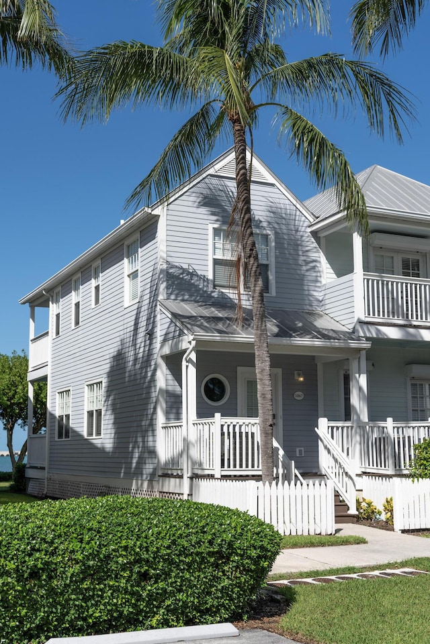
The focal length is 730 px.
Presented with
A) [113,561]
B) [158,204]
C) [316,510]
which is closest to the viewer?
[113,561]

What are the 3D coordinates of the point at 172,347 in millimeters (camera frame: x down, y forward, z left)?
(543, 15219, 896)

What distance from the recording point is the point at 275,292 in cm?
1766

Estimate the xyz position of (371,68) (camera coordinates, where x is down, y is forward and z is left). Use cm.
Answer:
(-446, 1276, -276)

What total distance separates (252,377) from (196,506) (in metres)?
9.38

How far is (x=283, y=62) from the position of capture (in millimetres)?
13336

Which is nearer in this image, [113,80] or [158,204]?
[113,80]

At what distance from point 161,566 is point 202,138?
31.0ft

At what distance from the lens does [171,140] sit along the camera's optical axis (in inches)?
535

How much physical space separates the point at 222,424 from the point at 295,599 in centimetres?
756

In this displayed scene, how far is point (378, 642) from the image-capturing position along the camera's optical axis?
5.68m

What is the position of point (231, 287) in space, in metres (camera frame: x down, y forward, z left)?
(-0.82, 17.08, -0.39)

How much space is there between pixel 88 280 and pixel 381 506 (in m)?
11.3

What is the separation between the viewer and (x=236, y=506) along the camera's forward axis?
1238 cm

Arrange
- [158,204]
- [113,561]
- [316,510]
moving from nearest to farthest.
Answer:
1. [113,561]
2. [316,510]
3. [158,204]

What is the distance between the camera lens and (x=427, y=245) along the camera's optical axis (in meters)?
18.1

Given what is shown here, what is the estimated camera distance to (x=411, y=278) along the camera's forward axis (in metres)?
16.6

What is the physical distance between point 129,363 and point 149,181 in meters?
5.69

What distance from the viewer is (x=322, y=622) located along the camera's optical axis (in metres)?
6.30

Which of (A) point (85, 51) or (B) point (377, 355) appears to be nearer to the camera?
(A) point (85, 51)

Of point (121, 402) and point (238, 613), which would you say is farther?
point (121, 402)

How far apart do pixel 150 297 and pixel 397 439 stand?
6.37 meters

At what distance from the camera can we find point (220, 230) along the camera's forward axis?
17250 mm
